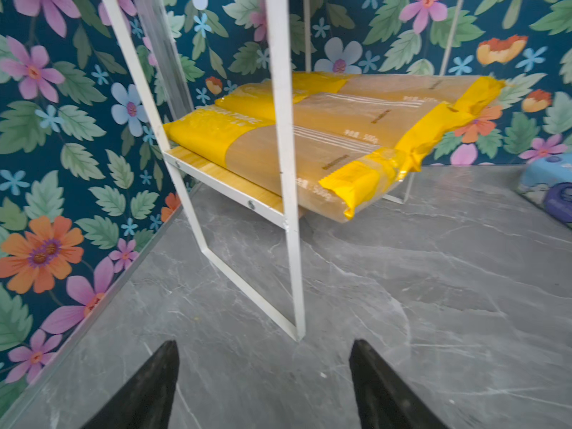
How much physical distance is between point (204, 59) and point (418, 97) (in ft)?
1.477

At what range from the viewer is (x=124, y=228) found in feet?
1.414

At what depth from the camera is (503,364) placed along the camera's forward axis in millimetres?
236

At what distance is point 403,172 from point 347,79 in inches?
7.95

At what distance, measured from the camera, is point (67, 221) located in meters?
0.334

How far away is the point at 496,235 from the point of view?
35.5 cm

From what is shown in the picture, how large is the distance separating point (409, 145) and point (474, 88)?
0.119m

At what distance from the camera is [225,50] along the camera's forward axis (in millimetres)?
485

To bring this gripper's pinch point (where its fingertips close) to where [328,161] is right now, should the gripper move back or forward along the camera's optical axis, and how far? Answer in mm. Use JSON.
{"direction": "forward", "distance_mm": 71}

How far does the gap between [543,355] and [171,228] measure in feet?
1.643

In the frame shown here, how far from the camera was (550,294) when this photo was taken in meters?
0.285

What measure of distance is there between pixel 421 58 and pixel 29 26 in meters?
0.589

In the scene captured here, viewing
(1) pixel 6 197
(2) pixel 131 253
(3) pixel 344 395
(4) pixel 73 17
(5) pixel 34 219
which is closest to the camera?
(3) pixel 344 395

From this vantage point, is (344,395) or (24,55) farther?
(24,55)

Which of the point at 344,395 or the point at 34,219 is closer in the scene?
the point at 344,395

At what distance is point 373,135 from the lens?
207 mm

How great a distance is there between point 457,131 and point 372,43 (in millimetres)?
230

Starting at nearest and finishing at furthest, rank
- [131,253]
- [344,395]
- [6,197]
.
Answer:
[344,395], [6,197], [131,253]

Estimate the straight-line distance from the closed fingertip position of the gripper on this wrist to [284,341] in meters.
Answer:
0.187

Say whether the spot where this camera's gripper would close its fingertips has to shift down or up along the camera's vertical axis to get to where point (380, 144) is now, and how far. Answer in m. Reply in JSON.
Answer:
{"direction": "up", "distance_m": 0.104}

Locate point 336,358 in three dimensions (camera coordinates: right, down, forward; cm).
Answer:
(5.0, 13.8, 24.7)

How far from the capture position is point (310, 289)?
12.24 inches

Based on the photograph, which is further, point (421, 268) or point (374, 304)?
point (421, 268)

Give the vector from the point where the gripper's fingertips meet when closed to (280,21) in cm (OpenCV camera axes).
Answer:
(0.6, -12.9, 1.1)

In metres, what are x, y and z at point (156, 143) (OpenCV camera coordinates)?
(-0.288, -0.147, 0.507)

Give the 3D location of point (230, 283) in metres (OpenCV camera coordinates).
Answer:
(-0.080, 0.091, 0.328)

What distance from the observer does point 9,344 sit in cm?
26.8
